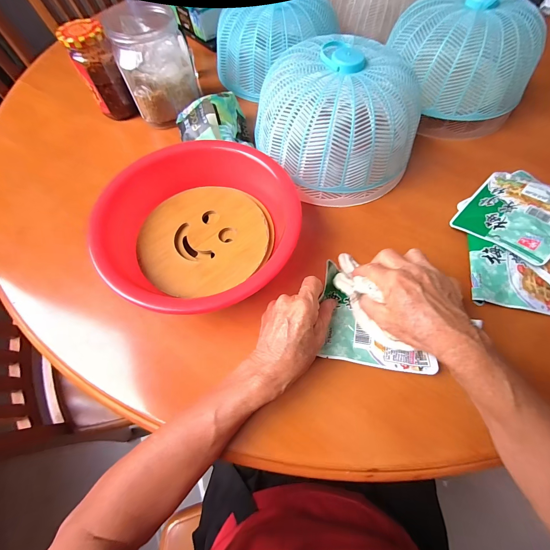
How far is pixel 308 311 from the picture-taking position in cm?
26.4

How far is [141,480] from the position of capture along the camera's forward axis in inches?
8.72

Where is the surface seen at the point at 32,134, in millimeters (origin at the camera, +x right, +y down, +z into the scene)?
(-424, -246, 481)

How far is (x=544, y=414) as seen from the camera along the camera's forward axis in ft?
0.682

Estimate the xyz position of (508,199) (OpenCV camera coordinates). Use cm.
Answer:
(31.6, -10.2, 37.2)

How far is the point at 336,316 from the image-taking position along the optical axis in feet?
1.071

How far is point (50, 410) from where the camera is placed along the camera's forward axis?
58.8 cm

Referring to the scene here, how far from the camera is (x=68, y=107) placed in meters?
0.524

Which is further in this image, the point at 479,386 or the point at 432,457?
the point at 432,457

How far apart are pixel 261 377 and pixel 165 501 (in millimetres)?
124

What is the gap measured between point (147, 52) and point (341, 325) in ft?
1.548

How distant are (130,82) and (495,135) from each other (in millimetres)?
606

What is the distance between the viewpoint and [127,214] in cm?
33.4

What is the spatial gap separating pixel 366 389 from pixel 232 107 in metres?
0.437

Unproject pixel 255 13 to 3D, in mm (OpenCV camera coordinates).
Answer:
(-32, -428, 451)

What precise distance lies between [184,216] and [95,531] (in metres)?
0.310

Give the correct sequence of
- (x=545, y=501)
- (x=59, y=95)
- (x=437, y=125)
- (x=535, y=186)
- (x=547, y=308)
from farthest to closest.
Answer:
(x=59, y=95) → (x=437, y=125) → (x=535, y=186) → (x=547, y=308) → (x=545, y=501)

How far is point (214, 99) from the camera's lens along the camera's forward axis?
0.421 metres

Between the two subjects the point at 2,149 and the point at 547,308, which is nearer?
the point at 547,308

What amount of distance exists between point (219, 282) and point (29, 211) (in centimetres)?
33.8

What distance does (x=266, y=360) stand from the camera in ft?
0.858

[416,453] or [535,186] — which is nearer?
[416,453]

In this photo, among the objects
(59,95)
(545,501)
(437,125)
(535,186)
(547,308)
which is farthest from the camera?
(59,95)
